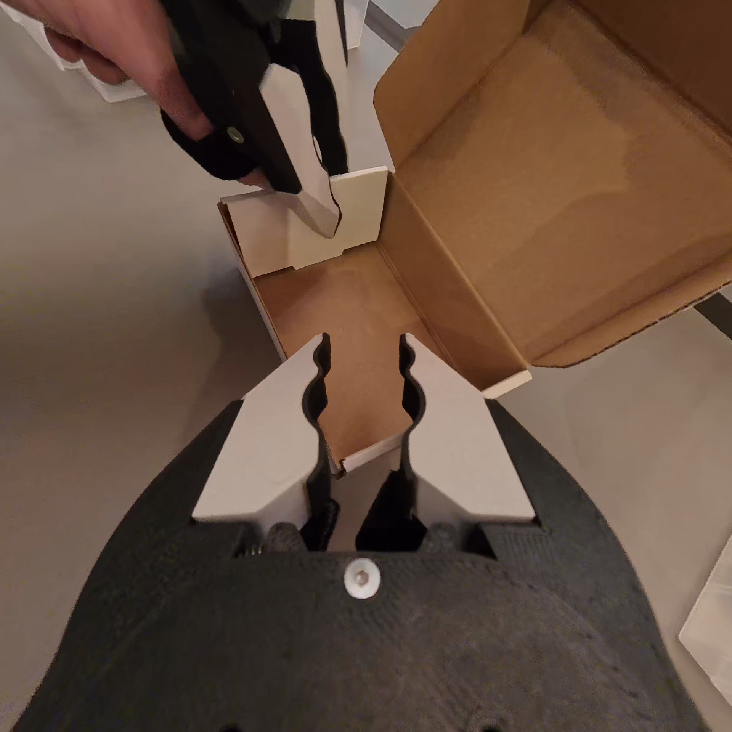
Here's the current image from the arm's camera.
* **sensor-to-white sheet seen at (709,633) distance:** 17.5 centimetres
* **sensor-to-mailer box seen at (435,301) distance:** 19.9 centimetres
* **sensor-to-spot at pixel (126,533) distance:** 5.9 centimetres
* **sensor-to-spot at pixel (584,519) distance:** 6.2 centimetres
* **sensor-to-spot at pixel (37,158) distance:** 20.8 centimetres
